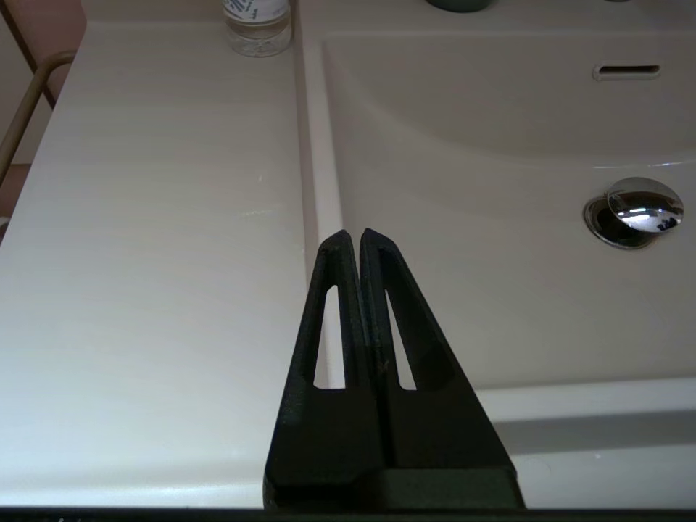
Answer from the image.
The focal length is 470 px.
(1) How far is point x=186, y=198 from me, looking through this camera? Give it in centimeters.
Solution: ~36.5 cm
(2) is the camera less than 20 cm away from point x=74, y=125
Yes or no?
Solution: No
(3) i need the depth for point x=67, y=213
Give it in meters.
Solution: ~0.350 m
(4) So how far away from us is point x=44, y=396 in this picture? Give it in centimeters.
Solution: ~26.1 cm
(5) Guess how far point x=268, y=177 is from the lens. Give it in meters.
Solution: ~0.380 m
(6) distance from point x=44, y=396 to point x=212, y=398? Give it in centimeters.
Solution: ~10.0 cm
